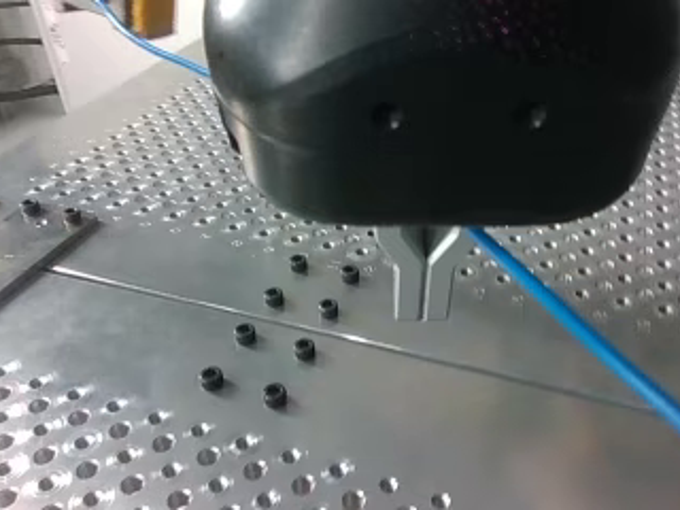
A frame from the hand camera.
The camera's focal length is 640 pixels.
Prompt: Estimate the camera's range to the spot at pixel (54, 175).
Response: 44.7 centimetres

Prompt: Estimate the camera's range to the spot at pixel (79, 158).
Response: 46.5 centimetres

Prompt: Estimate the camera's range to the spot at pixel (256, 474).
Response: 24.4 centimetres

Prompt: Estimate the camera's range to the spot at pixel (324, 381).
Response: 28.2 centimetres

